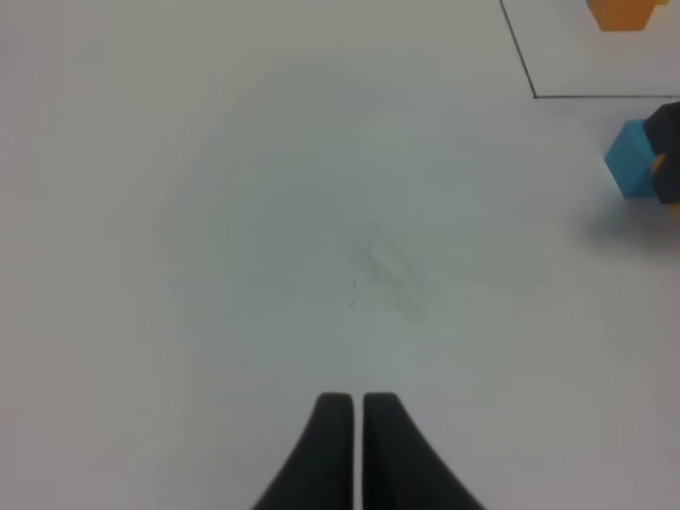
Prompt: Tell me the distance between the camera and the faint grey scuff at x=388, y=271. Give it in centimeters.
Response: 40.6

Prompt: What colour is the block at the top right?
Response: Orange

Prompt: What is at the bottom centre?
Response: A pair of gripper fingers

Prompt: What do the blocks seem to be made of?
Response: Plastic or painted wood

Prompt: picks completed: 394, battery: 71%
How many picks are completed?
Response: 394 picks have been completed.

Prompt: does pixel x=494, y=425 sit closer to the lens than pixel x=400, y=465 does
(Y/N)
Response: N

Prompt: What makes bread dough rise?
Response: Yeast

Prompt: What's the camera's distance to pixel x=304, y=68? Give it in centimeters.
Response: 52.0

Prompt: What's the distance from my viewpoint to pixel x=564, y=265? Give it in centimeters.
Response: 42.0

